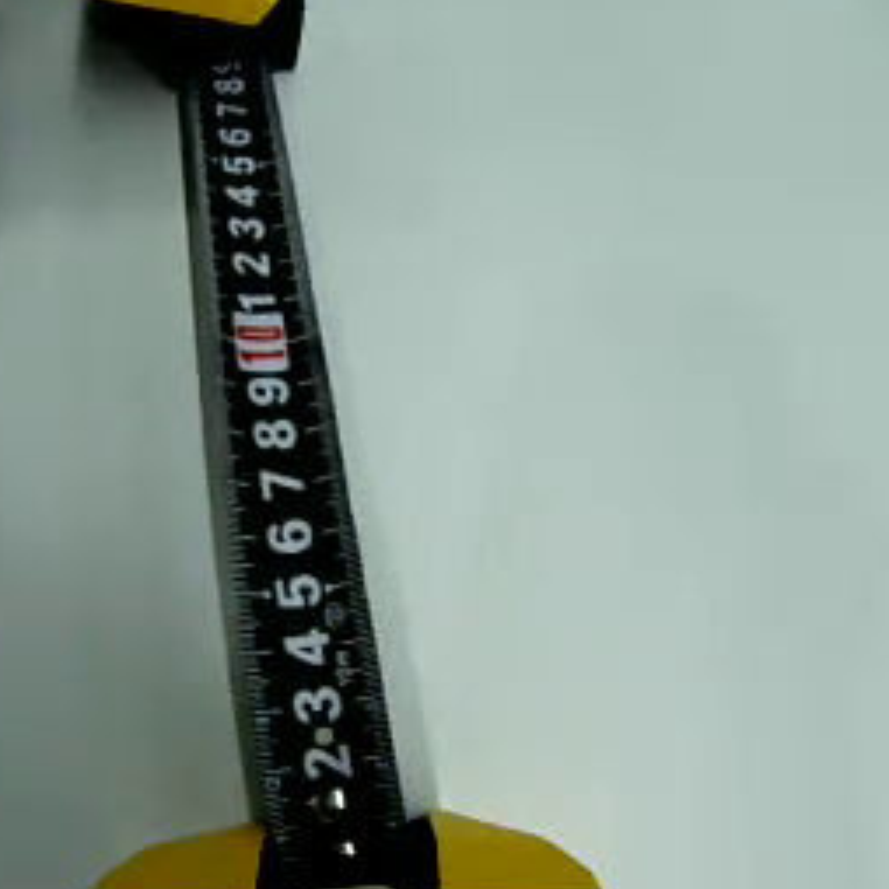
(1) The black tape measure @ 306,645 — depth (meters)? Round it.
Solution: 0.12 meters
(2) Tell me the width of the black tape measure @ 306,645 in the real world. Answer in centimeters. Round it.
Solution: 2 centimeters
